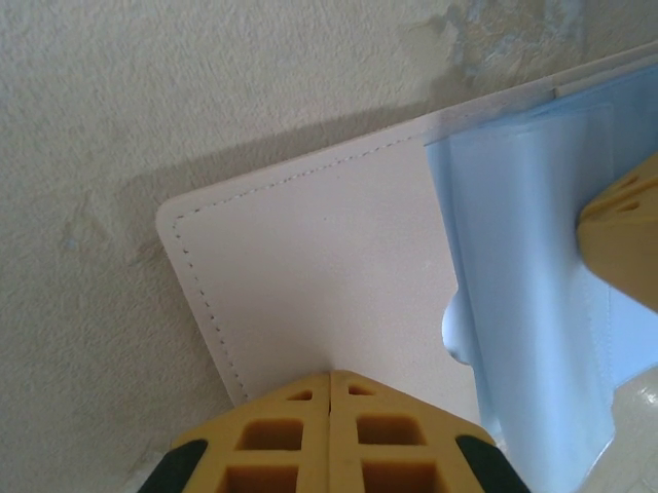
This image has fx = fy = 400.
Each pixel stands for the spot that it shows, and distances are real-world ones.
Question: I'd like to know the distance between the point at (x=177, y=118) and the point at (x=412, y=181).
Answer: 5.2 cm

Question: I'm checking: the point at (x=296, y=345) further than 4 cm from the camera? Yes or no?
Answer: Yes

Question: Tell me how far it is between the point at (x=317, y=331) and the point at (x=489, y=36).
Answer: 8.2 cm

